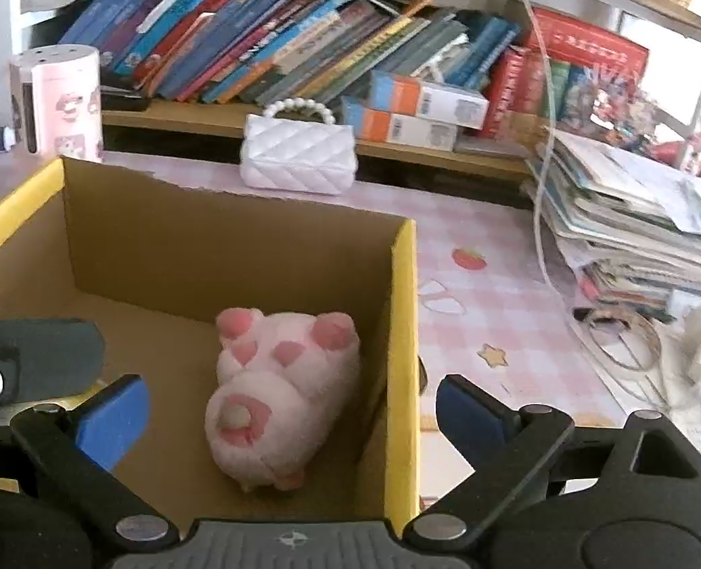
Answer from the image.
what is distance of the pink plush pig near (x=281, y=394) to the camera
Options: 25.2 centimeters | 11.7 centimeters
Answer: 25.2 centimeters
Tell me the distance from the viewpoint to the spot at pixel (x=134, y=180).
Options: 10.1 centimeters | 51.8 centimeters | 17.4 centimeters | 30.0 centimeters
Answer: 30.0 centimeters
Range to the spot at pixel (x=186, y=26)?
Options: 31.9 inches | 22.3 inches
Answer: 22.3 inches
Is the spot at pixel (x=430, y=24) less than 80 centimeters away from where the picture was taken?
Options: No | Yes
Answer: Yes
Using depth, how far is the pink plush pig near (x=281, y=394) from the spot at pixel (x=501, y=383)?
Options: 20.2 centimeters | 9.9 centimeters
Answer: 20.2 centimeters
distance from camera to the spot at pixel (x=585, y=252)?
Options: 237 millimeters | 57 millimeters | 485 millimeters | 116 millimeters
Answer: 485 millimeters
